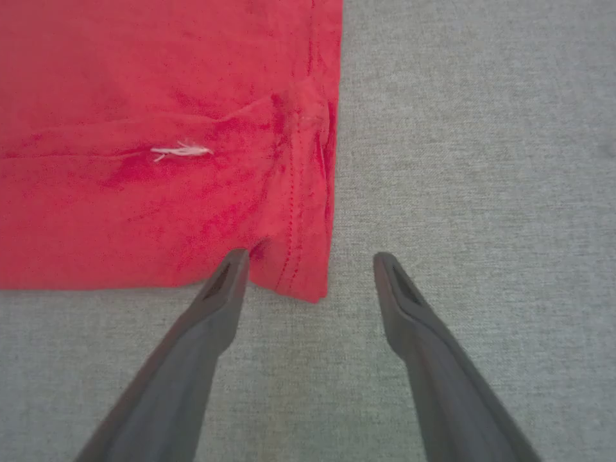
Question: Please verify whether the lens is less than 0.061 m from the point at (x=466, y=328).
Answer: no

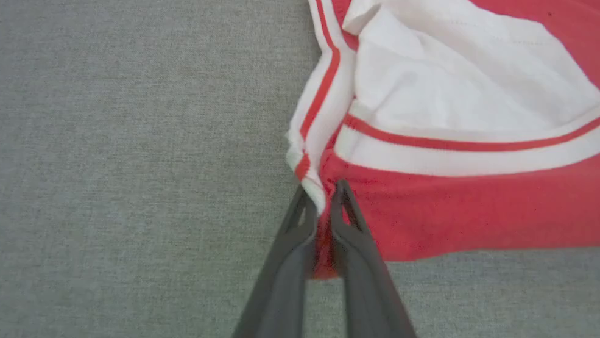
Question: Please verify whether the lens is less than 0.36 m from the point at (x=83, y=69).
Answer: yes

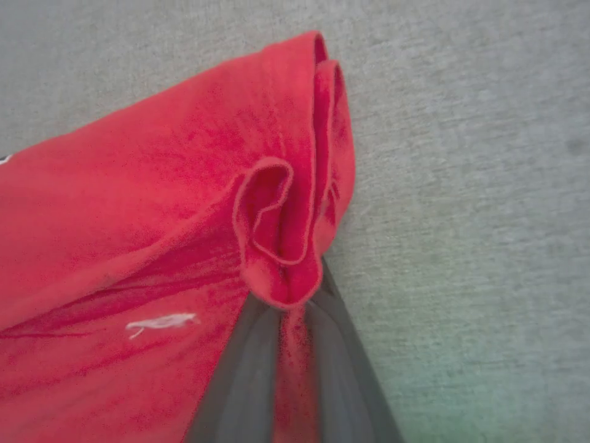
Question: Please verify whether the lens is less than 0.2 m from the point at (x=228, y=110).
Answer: yes

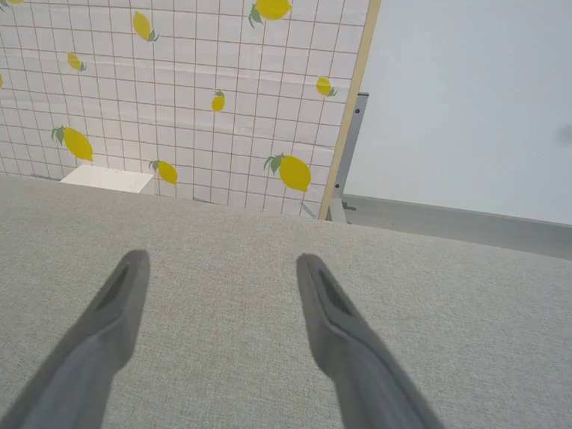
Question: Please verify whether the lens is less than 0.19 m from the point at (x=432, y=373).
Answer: no

